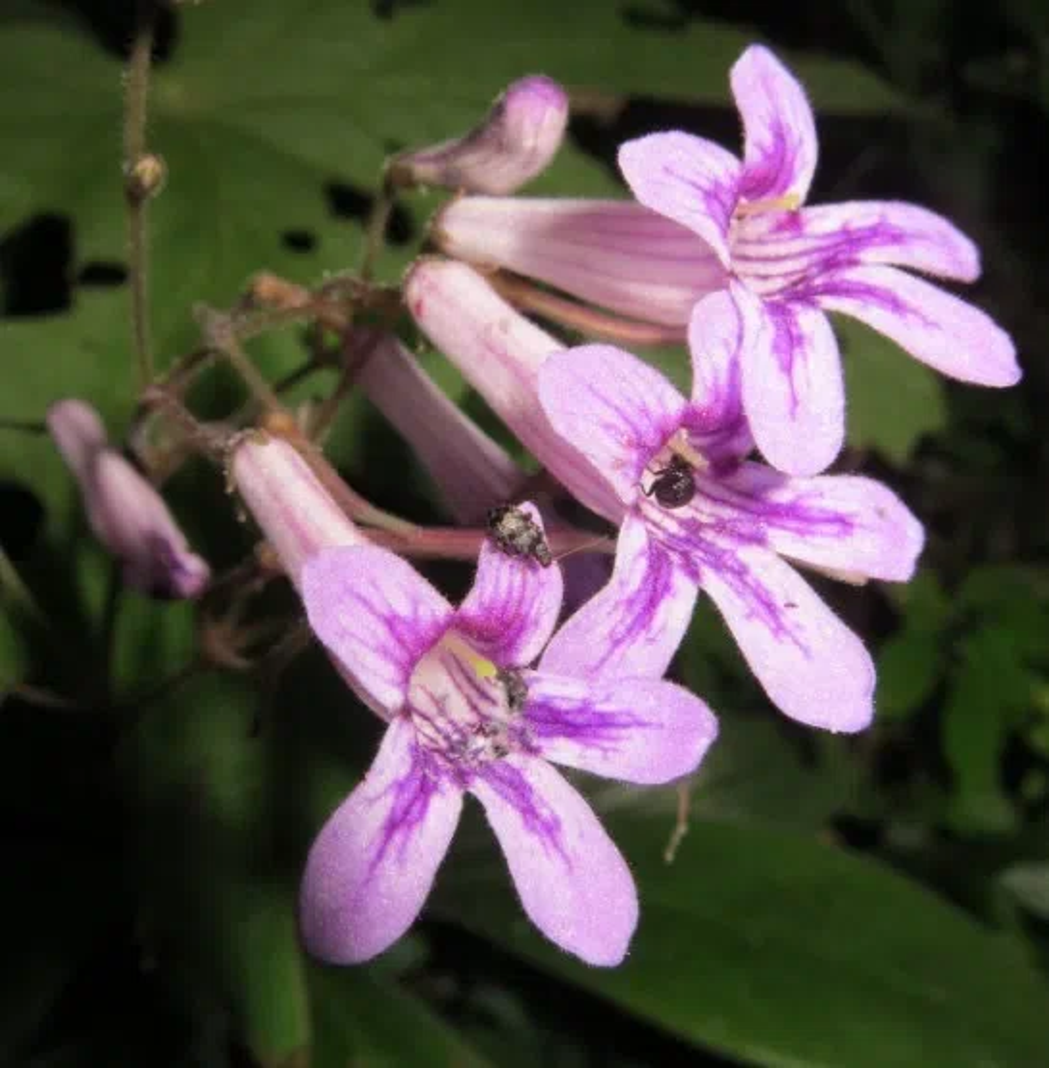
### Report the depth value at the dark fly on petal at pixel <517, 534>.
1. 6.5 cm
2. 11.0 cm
2

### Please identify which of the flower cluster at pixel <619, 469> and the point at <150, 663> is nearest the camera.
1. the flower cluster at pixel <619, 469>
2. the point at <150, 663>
1

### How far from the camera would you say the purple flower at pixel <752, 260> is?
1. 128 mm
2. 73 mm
1

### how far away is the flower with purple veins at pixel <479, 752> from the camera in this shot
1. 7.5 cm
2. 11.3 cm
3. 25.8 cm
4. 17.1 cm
2

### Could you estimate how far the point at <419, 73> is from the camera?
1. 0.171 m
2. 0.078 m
1

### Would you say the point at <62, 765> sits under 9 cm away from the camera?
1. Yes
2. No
2

